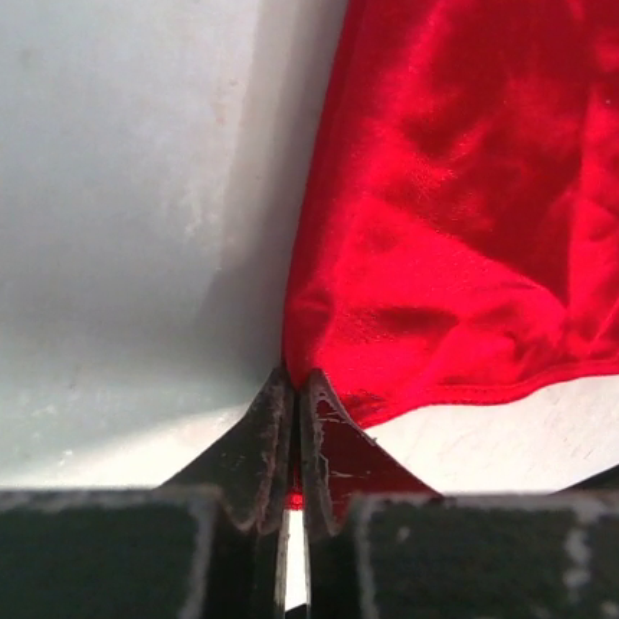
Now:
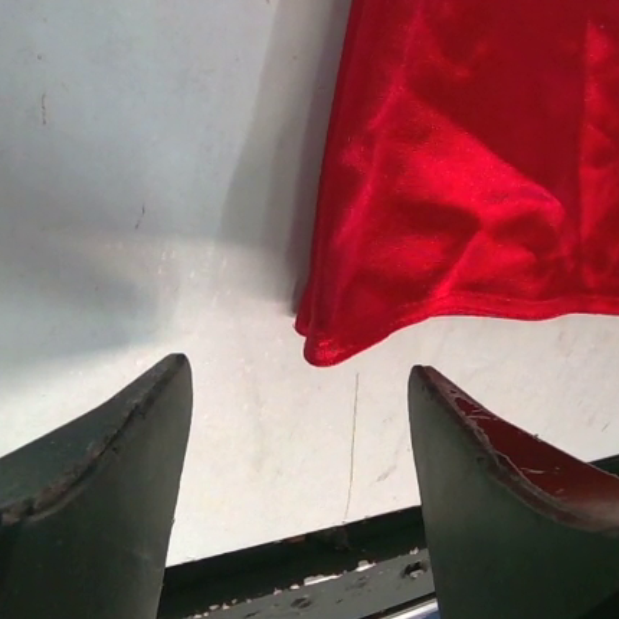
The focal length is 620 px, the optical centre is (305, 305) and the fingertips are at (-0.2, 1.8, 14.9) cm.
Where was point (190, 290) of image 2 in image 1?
[168, 401]
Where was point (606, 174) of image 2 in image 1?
[603, 245]
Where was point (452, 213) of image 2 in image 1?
[425, 315]
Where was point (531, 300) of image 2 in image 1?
[509, 383]
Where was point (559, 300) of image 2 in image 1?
[540, 376]
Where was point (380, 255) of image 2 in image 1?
[349, 365]
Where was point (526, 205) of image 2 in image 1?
[506, 295]
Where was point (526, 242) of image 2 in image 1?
[505, 330]
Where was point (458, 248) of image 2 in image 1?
[431, 346]
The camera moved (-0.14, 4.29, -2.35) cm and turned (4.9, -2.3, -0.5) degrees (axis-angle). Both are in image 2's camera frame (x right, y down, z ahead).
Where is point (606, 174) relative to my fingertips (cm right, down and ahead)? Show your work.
Same point in image 1: (603, 245)
Lens distortion: small
Corrected for the turn = (603, 245) rotated by (-4.9, 2.3, 0.5) degrees = (633, 300)
Shift in y = 300 − 174 = 126 px
Pixels from centre = 300 − 305 = -5 px
Depth = (focal length × move down − pixels from centre × move ahead) ÷ shift = (620 × 4.29 − (-5) × (-2.35)) ÷ 126 = (2659.8 − 11.75) ÷ 126 = 2648.05 ÷ 126 = 21.0 cm
Right of the camera = (x − centre x) × depth ÷ focal length = (606 − 305) × 21.0 ÷ 620 = 10.2 cm
Down from the camera = (y − centre y) × depth ÷ focal length = (174 − 305) × 21.0 ÷ 620 = -4.4 cm
From the fingertips = (right, down, depth) − fingertips = (10.2, -4.4, 21.0) − (-0.2, 1.8, 14.9) = (10.4, -6.2, 6.1) cm
Would the fingertips close on that exact spot? no
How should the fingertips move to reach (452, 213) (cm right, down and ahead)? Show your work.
Same point in image 1: (425, 315)
Lens distortion: small
Corrected for the turn = (425, 315) rotated by (-4.9, 2.3, 0.5) degrees = (451, 370)
Shift in y = 370 − 213 = 157 px
Pixels from centre = 370 − 305 = 65 px
Depth = (focal length × move down − pixels from centre × move ahead) ÷ shift = (620 × 4.29 − 65 × (-2.35)) ÷ 157 = (2659.8 − (-152.75)) ÷ 157 = 2812.55 ÷ 157 = 17.9 cm
Right of the camera = (x − centre x) × depth ÷ focal length = (452 − 305) × 17.9 ÷ 620 = 4.2 cm
Down from the camera = (y − centre y) × depth ÷ focal length = (213 − 305) × 17.9 ÷ 620 = -2.7 cm
From the fingertips = (right, down, depth) − fingertips = (4.2, -2.7, 17.9) − (-0.2, 1.8, 14.9) = (4.4, -4.5, 3.0) cm
Would the fingertips close on that exact spot? no
